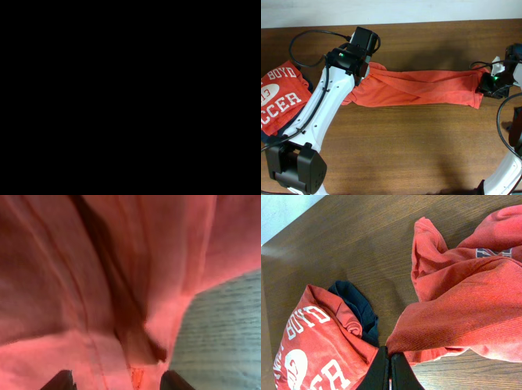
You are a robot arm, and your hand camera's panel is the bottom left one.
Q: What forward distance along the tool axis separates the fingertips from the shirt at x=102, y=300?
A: That'd be 36 mm.
